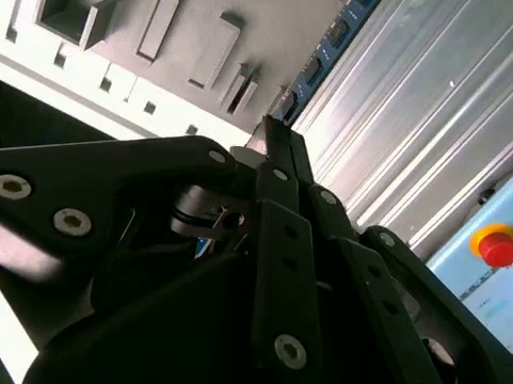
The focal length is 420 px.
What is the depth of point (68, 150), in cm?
9.0
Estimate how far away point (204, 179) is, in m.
0.110
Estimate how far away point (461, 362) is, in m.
0.100
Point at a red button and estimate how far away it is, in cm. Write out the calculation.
Location: (498, 249)
Edges: (499, 233), (499, 267)
Apparent size = 267 − 233 = 34 px
True size ≈ 2.9 cm
Depth = focal length × true size ÷ apparent size = 420 × 2.9 ÷ 34 = 35.8 cm
